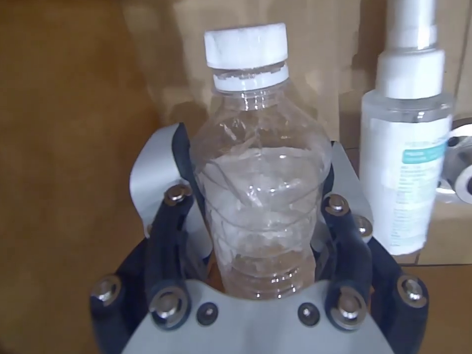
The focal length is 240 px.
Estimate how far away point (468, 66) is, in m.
0.122
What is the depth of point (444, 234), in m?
0.168
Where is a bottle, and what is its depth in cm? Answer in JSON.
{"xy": [261, 157], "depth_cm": 9.0}
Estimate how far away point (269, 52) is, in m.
0.089
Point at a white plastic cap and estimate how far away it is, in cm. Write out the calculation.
Location: (412, 28)
Endpoints: (388, 12), (434, 12)
Apparent size = 434 − 388 = 46 px
True size ≈ 1.8 cm
Depth = focal length × true size ÷ apparent size = 240 × 1.8 ÷ 46 = 9.4 cm
